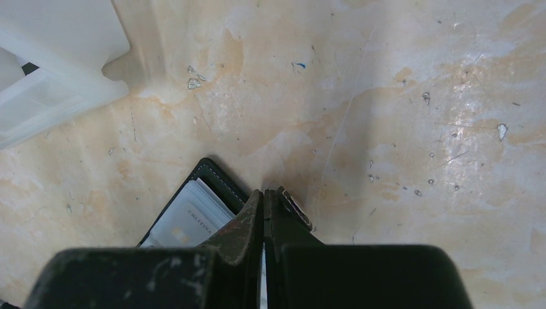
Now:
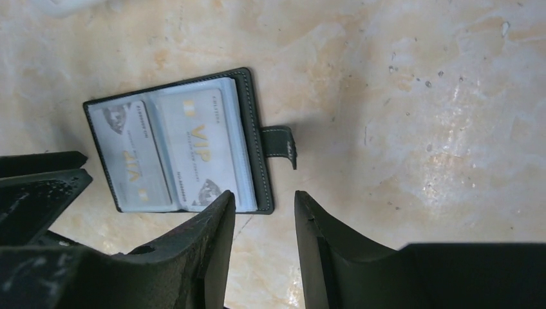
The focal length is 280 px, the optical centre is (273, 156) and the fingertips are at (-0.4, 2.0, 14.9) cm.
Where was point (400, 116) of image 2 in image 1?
[391, 227]
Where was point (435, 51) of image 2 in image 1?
[420, 157]
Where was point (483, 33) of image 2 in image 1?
[475, 137]
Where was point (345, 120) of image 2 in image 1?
[328, 230]
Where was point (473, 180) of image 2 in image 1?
[491, 294]
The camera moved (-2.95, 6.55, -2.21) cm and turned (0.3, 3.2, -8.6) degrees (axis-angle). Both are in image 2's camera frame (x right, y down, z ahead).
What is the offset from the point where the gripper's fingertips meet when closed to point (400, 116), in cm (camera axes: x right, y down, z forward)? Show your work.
Match in image 1: (391, 227)
Lens distortion: small
Without the rotation = (391, 227) rotated by (-0.3, -3.2, 8.6) degrees = (361, 242)
Shift in y = 242 - 116 = 126 px
Pixels from centre = 242 - 156 = 86 px
Depth = (focal length · move down - pixels from centre · move ahead) / shift = (280 · 6.55 - 86 · (-2.21)) / 126 = (1834 - (-190.06)) / 126 = 2024.06 / 126 = 16.1 cm
Right of the camera = (x - centre x) · depth / focal length = (400 - 273) · 16.1 / 280 = 7.3 cm
Down from the camera = (y - centre y) · depth / focal length = (116 - 156) · 16.1 / 280 = -2.3 cm
Offset = (right, down, depth) - fingertips = (7.3, -2.3, 16.1) - (-0.4, 2.0, 14.9) = (7.7, -4.3, 1.2) cm
Between the fingers? no
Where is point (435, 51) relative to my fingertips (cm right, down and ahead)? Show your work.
Match in image 1: (420, 157)
Lens distortion: small
Without the rotation = (420, 157) rotated by (-0.3, -3.2, 8.6) degrees = (399, 179)
Shift in y = 179 - 51 = 128 px
Pixels from centre = 179 - 156 = 23 px
Depth = (focal length · move down - pixels from centre · move ahead) / shift = (280 · 6.55 - 23 · (-2.21)) / 128 = (1834 - (-50.83)) / 128 = 1884.83 / 128 = 14.7 cm
Right of the camera ≈ 8.7 cm
Down from the camera ≈ -5.6 cm
Offset = (right, down, depth) - fingertips = (8.7, -5.6, 14.7) - (-0.4, 2.0, 14.9) = (9.1, -7.6, -0.2) cm
Between the fingers? no
